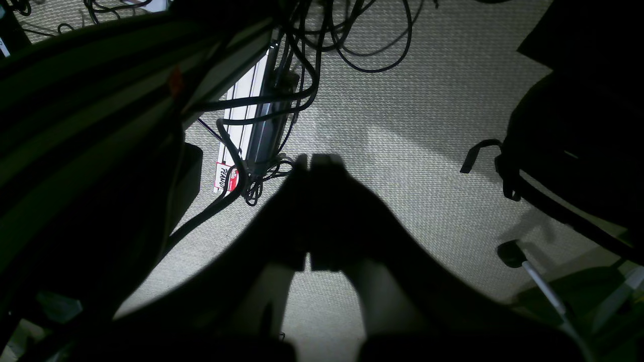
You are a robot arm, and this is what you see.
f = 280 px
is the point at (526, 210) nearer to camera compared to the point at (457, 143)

no

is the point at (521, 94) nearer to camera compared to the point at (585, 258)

yes

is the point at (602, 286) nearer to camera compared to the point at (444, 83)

no

